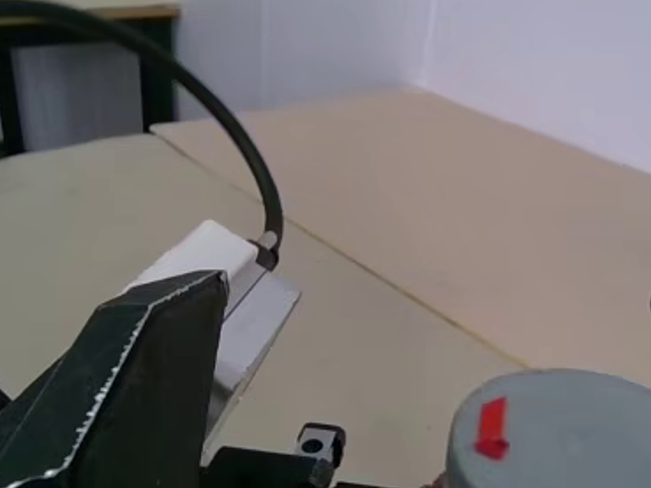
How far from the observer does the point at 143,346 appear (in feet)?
0.242

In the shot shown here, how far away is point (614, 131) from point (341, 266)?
0.430m

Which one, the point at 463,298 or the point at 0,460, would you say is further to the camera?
the point at 463,298

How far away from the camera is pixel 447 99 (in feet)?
3.114

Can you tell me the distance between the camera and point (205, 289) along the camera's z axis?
95mm

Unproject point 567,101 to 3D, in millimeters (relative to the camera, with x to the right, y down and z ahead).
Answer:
(284, -169, 794)

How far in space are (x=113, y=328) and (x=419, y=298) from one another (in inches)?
16.17

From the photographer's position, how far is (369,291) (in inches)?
18.93

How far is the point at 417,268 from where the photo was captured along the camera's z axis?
511 millimetres

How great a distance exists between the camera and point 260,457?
0.618ft

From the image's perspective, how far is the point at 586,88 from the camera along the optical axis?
2.532 feet

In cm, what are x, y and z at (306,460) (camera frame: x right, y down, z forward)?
(-0.5, 5.8, 18.8)

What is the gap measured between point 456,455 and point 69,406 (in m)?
0.094

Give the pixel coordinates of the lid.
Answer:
(584,455)

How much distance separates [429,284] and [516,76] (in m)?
0.445

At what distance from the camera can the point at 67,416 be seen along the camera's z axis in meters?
0.064
